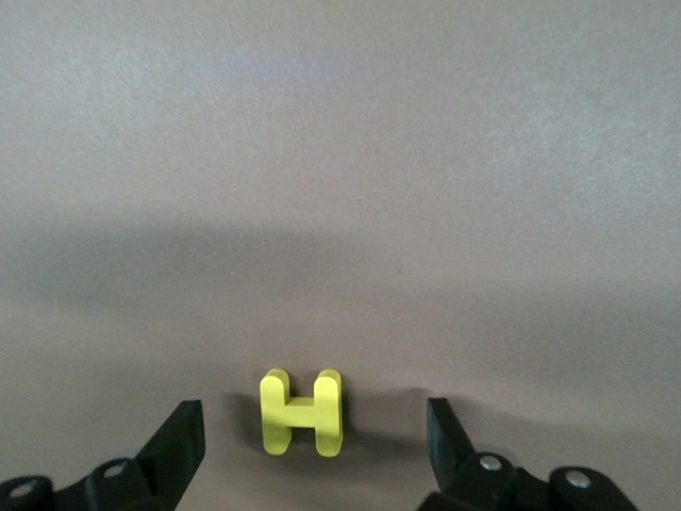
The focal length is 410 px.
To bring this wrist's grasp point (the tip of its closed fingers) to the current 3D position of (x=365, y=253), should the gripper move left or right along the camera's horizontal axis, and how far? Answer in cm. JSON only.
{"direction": "right", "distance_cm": 1.9}

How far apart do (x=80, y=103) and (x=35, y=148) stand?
1.04 inches

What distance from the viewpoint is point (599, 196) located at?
0.141m

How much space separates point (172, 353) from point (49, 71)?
4.68 inches

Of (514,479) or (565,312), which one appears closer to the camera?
(514,479)

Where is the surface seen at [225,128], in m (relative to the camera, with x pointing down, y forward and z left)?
(-0.048, 0.152, 0.044)

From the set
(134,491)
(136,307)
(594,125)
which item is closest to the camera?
(134,491)

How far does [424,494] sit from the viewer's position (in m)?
0.163

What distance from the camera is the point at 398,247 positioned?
151mm

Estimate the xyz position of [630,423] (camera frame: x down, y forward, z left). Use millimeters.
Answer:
(61, 150, -106)

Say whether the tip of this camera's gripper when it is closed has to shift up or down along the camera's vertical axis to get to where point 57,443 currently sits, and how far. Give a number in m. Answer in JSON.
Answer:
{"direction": "down", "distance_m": 0.021}

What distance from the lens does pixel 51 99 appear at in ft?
0.517

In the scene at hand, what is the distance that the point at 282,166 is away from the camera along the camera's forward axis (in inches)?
5.97

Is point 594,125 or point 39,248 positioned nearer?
point 594,125

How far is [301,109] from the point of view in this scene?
14.8cm

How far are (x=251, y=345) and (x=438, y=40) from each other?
131 millimetres

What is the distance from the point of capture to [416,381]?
15.7 cm

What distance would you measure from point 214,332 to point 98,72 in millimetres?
108

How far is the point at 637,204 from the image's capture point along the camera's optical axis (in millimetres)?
140

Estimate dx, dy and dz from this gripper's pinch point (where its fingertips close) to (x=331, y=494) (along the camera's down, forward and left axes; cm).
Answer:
(3.7, 0.3, -0.6)

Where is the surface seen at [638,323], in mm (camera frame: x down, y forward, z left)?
(23, 145, -105)

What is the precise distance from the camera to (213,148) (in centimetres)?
15.3

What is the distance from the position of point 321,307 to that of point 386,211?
4.3cm

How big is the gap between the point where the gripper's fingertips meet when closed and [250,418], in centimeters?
2.7

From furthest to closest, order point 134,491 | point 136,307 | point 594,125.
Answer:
point 136,307 → point 594,125 → point 134,491

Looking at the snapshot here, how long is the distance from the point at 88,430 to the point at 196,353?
6.2cm
